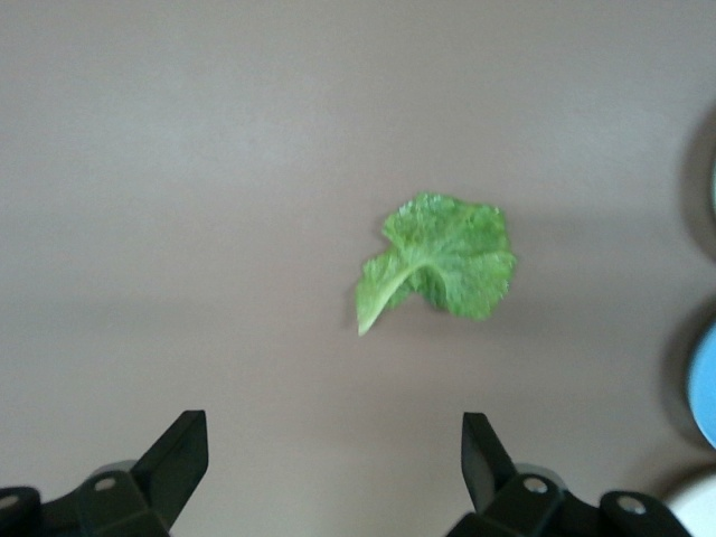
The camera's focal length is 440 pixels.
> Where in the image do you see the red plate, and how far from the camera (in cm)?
Red plate not visible
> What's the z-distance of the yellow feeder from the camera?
Can't see any yellow feeder
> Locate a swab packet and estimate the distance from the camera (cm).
No swab packet visible
